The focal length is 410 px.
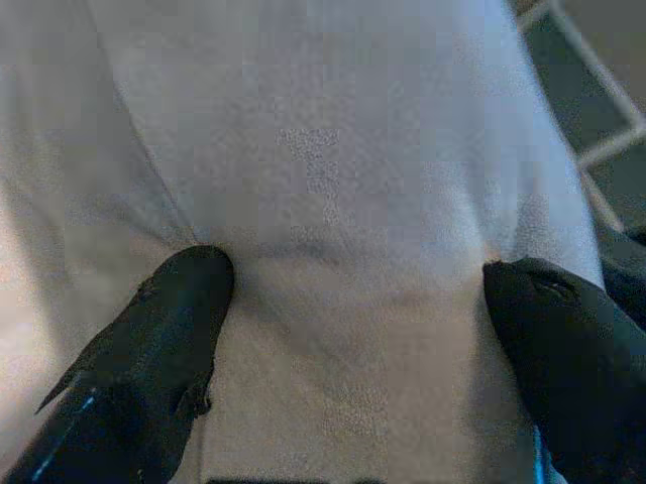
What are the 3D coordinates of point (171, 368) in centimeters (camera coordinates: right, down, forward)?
(-2.6, 2.1, 6.8)

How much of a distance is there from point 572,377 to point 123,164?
0.335ft

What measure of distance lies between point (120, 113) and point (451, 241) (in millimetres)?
80

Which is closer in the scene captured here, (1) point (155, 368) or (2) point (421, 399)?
(1) point (155, 368)

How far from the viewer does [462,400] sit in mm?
84

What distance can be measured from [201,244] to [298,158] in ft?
0.108

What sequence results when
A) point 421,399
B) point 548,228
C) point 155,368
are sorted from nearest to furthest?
point 155,368 < point 421,399 < point 548,228

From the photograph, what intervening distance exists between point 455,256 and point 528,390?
0.031m

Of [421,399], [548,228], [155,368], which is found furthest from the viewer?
[548,228]

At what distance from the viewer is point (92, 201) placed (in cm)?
10.2

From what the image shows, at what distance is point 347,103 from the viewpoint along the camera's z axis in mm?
81

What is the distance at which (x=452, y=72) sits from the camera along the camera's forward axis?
8.6 cm

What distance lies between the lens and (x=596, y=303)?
74 mm

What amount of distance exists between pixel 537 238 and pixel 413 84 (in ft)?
0.171

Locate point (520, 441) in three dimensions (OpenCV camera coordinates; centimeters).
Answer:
(3.9, 3.9, 8.2)

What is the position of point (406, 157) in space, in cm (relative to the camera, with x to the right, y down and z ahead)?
(1.7, -1.8, 8.6)

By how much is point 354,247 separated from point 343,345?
2.2 centimetres

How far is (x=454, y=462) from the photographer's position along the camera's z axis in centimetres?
8.0

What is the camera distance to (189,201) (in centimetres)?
9.4

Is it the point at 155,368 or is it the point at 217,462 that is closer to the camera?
the point at 155,368

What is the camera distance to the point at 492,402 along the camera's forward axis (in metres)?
0.084

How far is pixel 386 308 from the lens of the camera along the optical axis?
89 mm

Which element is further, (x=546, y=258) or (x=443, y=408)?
(x=546, y=258)
